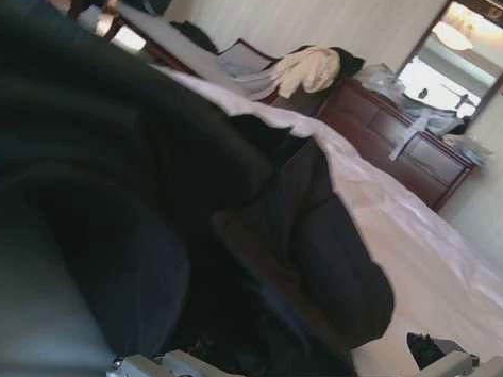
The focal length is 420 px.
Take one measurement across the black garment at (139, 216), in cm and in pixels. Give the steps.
True span ~ 13.4 cm
Opposite edges: (92, 309), (200, 98)
Apparent span = sqrt((200 - 92)**2 + (309 - 98)**2) = 237 px
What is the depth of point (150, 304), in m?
0.201
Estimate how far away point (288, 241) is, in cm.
29.6
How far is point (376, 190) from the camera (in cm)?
113.4
